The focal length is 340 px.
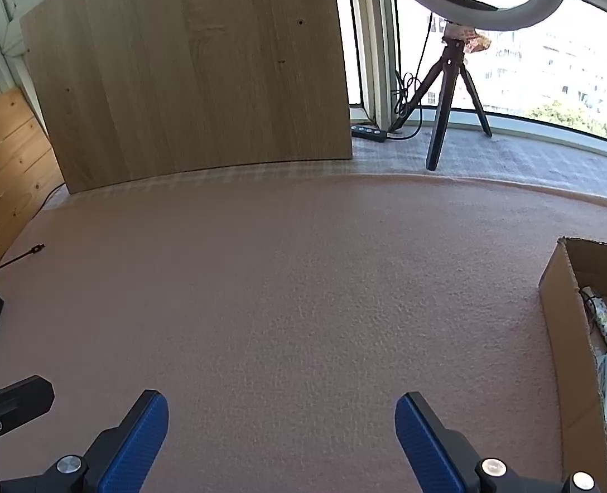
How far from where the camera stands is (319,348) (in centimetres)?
27.3

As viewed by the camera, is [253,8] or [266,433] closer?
[266,433]

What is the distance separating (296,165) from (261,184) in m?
0.064

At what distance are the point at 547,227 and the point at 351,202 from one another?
0.250 metres

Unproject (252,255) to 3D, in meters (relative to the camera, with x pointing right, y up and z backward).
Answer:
(-0.054, -0.009, -0.366)

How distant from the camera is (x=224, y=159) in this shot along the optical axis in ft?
1.708

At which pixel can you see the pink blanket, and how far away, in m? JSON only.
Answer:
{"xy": [278, 307], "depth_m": 0.310}

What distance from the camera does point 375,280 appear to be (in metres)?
0.318

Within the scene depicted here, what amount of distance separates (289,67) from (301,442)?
17.48 inches

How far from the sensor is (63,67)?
0.442 m

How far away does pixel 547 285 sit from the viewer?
0.261 metres

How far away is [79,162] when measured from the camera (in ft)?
1.791

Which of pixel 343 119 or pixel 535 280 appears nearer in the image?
pixel 535 280

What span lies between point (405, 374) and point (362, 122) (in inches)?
18.16

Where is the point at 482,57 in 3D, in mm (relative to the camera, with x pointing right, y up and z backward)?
(323, 355, -497)

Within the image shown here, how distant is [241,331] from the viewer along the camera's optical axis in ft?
0.965

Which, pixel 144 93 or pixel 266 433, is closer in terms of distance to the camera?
pixel 266 433

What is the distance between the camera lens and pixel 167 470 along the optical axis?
0.667ft
